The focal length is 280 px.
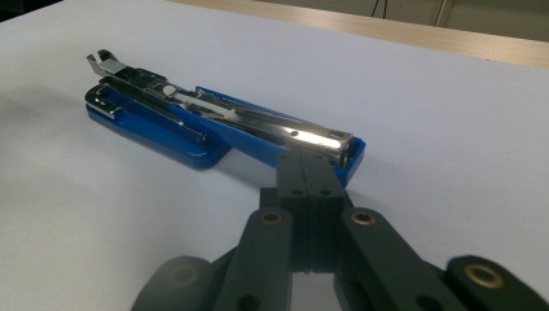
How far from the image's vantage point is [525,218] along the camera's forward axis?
0.135 meters

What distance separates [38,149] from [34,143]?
0.036 ft

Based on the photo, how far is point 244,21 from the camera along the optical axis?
33.1cm

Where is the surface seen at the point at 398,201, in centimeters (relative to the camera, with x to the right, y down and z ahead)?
(6.5, 2.4, 14.8)

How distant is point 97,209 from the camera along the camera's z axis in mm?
161

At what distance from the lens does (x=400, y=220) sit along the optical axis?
5.50 inches

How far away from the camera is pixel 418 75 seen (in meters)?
0.224

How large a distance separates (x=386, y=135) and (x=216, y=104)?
0.359 ft

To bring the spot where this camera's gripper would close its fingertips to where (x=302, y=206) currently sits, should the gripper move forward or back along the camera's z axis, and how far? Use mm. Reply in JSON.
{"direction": "back", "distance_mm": 38}

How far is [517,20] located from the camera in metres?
1.054

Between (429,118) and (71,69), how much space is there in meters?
0.331

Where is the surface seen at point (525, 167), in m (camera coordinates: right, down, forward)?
(0.139, 0.007, 0.155)

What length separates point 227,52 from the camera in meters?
0.280

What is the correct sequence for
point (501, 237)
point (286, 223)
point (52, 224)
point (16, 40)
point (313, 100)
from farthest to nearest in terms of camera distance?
1. point (16, 40)
2. point (313, 100)
3. point (52, 224)
4. point (501, 237)
5. point (286, 223)

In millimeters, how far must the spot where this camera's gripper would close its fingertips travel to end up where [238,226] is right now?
52

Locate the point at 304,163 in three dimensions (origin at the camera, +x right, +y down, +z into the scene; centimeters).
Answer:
(1.0, 0.3, 9.4)

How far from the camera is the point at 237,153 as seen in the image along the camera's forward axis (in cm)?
18.2

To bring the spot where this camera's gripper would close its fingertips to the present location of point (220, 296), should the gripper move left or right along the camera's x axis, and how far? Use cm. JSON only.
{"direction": "left", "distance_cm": 1.8}

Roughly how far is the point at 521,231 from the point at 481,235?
0.019 metres

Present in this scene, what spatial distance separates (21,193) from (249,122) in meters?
0.152

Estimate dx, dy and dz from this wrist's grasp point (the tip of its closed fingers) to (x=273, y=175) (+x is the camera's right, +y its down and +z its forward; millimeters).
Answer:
(-9, 6, 54)

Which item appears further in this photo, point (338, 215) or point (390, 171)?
point (390, 171)

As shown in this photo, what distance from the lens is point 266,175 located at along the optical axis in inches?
6.59

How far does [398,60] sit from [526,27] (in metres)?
1.235

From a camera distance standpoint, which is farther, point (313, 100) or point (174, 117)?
point (313, 100)

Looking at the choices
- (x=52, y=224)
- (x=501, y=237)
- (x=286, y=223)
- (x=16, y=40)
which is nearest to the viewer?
(x=286, y=223)

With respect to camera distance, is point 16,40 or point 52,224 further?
point 16,40
